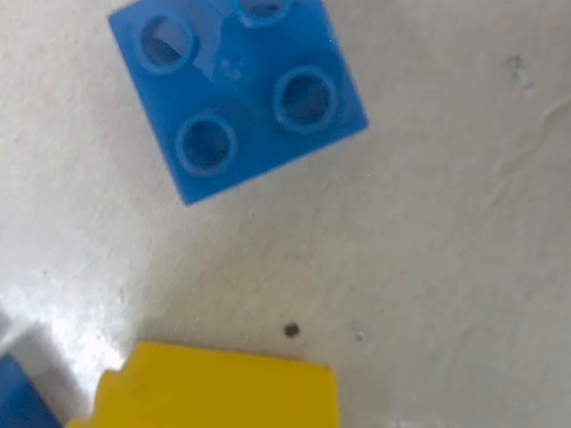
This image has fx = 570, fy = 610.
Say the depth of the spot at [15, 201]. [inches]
Approx. 4.5 inches.
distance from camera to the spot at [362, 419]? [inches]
Approx. 5.0 inches.
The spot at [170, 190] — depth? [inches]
Approx. 4.5 inches.
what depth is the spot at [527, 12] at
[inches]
Approx. 4.3 inches.
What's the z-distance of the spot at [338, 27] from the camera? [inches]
Approx. 4.3 inches.
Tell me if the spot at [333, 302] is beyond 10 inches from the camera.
No.
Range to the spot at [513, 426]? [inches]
Approx. 5.0 inches.
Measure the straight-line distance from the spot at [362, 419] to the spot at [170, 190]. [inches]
Approx. 2.3 inches.
